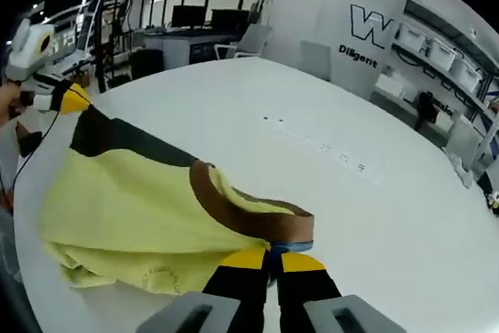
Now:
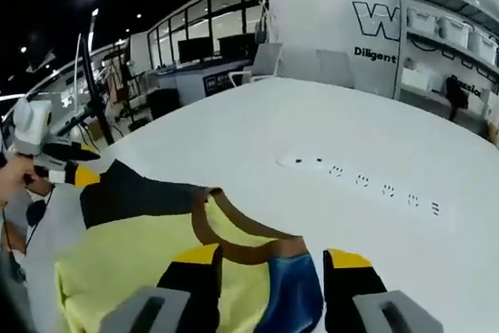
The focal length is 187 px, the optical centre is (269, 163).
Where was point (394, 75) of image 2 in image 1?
[371, 78]
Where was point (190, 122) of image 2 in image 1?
[184, 81]
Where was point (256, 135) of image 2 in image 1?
[237, 98]
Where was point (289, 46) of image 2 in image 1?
[279, 31]
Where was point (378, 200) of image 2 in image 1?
[318, 154]
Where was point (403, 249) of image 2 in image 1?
[330, 181]
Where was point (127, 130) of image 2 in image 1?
[105, 86]
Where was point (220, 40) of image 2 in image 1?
[214, 11]
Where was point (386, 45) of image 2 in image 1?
[371, 50]
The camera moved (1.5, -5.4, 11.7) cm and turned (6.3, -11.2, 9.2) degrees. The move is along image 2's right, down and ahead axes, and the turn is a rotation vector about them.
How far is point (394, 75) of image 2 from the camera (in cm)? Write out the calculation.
In image 1: (371, 78)
Lens distortion: too large to triangulate
Estimated depth ~ 169.4 cm
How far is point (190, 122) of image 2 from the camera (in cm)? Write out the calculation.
In image 1: (184, 81)
Lens distortion: too large to triangulate
Estimated depth ~ 44.9 cm
